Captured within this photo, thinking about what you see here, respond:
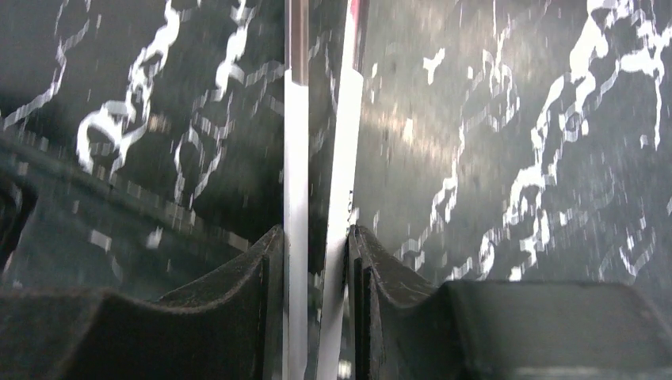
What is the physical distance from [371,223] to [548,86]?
121 mm

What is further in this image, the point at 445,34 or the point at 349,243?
the point at 445,34

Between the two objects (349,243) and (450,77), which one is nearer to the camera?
(349,243)

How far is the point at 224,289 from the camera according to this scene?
8.2 cm

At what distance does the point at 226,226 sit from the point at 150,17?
11.0 cm

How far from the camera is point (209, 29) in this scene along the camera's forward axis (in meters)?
0.17

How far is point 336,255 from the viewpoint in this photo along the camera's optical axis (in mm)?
152

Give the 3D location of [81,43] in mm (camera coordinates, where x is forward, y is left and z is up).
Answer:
(167, 126, 74)

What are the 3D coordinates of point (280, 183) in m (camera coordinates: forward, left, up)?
(0.180, 0.030, 0.005)

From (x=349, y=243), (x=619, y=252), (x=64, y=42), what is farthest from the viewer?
(x=619, y=252)

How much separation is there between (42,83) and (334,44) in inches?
5.77

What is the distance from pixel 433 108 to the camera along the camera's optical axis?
18.1 cm

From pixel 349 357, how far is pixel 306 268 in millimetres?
54

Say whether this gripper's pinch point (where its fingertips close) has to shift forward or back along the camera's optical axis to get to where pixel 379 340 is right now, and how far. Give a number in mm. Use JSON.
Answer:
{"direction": "back", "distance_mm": 75}

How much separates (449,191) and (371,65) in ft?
0.26

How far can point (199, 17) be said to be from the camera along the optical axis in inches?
6.66

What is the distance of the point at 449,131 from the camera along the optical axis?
183 mm

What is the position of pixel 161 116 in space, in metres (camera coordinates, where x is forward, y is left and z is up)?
(0.173, 0.089, 0.039)

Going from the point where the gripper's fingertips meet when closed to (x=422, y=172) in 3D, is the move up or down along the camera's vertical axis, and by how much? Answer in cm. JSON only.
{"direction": "up", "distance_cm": 2.9}

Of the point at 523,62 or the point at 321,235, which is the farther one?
the point at 523,62

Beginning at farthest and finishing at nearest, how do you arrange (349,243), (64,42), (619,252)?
(619,252) > (64,42) > (349,243)

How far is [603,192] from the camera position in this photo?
0.628 feet

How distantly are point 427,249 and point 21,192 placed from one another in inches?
8.41

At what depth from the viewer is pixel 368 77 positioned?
0.581ft

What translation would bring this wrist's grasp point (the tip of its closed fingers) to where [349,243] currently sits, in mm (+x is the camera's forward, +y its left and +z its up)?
(-6, -13, -4)

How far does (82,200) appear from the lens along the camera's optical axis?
0.577 ft

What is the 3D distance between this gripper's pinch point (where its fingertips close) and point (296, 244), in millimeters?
13
